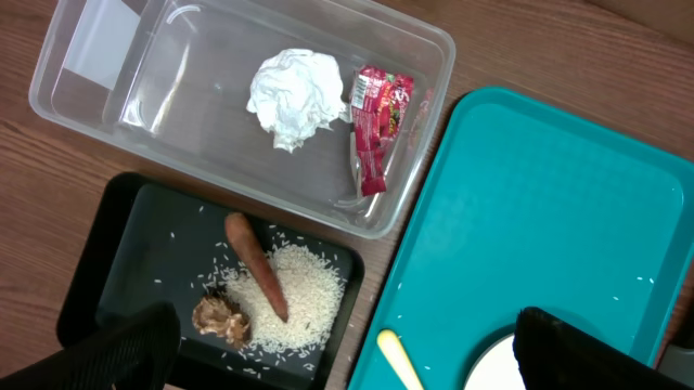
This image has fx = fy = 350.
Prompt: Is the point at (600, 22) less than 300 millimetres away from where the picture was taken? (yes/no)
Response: No.

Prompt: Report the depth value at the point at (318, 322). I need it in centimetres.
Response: 38.2 centimetres.

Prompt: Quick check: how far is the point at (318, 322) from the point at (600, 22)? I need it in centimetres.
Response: 47.1 centimetres.

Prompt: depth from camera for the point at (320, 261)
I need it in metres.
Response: 0.386 metres.

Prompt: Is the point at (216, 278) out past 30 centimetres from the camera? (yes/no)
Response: Yes.

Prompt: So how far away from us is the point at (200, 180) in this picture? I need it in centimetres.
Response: 38.5 centimetres.

